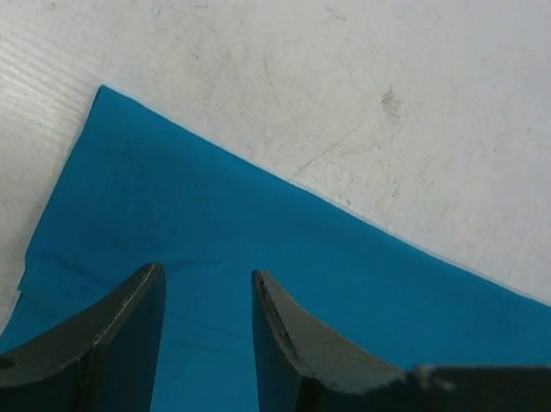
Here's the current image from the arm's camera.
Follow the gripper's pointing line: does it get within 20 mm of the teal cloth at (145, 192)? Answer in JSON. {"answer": false}
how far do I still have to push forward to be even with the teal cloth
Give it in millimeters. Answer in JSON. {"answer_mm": 78}
